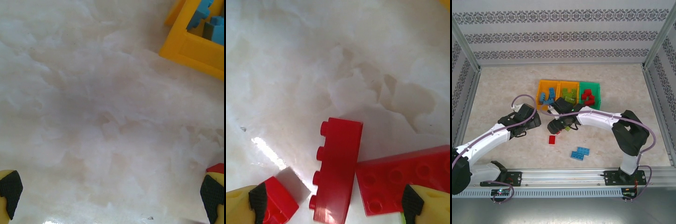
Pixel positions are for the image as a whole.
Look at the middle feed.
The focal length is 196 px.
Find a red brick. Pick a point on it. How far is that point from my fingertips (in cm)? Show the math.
Where the fingertips would meet: at (333, 194), depth ≈ 9.3 cm
Red brick: at (337, 171), depth ≈ 11.5 cm
Forward = object depth - fingertip depth = 11.5 - 9.3 = 2.2 cm
Right of the fingertips ≈ 0.2 cm
Down from the fingertips ≈ -0.6 cm
Total distance = sqrt(forward^2 + right^2 + down^2) = sqrt(2.2^2 + 0.2^2 + (-0.6)^2) = 2.3 cm
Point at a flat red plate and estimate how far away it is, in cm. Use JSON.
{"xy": [412, 176], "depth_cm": 11.7}
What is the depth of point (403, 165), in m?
0.119
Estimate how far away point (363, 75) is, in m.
0.141
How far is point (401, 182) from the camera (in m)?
0.119
